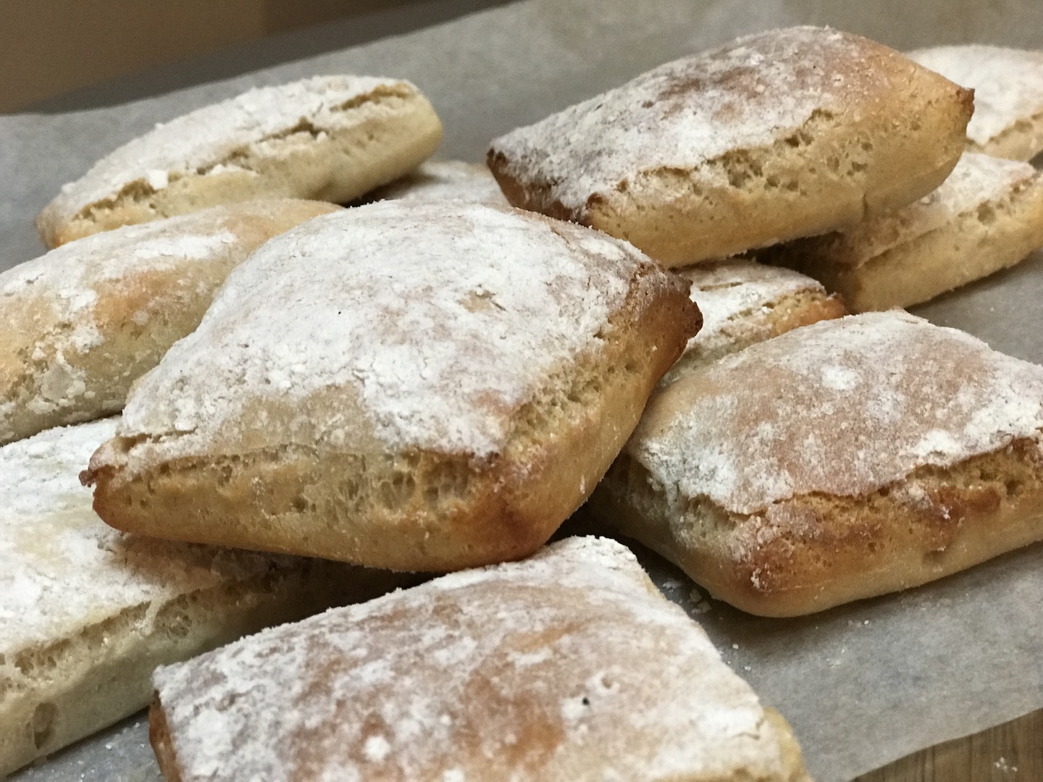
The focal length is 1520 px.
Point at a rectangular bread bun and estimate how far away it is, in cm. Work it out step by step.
Location: (398, 388)
Endpoints: (89, 476), (694, 305)
Apparent size = sqrt((694 - 89)**2 + (476 - 305)**2) = 629 px
Real size ~ 10.0 cm
Depth = focal length * real size / apparent size = 1520 * 10.0 / 629 = 24.2 cm
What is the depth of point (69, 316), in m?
0.294
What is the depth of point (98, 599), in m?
0.243
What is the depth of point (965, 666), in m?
0.240
